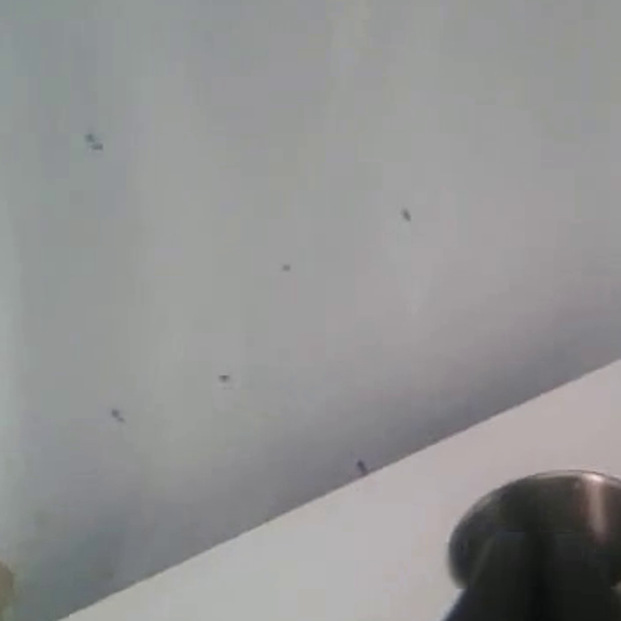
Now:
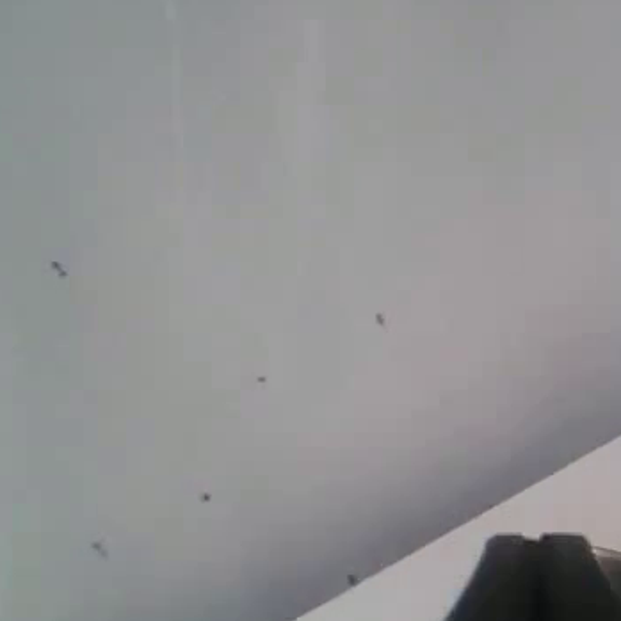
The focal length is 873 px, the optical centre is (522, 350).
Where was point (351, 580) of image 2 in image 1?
[361, 468]
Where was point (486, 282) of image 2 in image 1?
[515, 181]
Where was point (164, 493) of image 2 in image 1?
[183, 370]
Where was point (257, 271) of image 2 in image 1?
[282, 155]
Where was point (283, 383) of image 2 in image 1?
[304, 270]
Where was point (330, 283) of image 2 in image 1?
[355, 173]
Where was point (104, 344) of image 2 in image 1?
[126, 219]
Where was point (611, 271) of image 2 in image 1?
out of view
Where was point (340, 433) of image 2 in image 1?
[358, 324]
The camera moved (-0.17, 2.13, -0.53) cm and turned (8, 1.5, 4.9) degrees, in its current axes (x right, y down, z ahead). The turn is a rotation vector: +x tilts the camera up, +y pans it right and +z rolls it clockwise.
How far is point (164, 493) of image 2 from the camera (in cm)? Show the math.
In image 1: (183, 370)
Lens distortion: small
Without the rotation = (183, 370) rotated by (-8, -1.5, -4.9) degrees = (159, 525)
Parallax in y = 525 - 493 = 32 px
Pixels from centre = 525 - 350 = 175 px
Depth = (focal length * move down - pixels from centre * move ahead) / parallax = (873 * 2.13 - 175 * (-0.53)) / 32 = (1859.49 - (-92.75)) / 32 = 1952.24 / 32 = 61.0 cm
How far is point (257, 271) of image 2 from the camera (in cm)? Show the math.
In image 1: (282, 155)
Lens distortion: small
Without the rotation = (282, 155) rotated by (-8, -1.5, -4.9) degrees = (252, 301)
Parallax in y = 301 - 271 = 30 px
Pixels from centre = 301 - 350 = -49 px
Depth = (focal length * move down - pixels from centre * move ahead) / parallax = (873 * 2.13 - (-49) * (-0.53)) / 30 = (1859.49 - 25.97) / 30 = 1833.52 / 30 = 61.1 cm
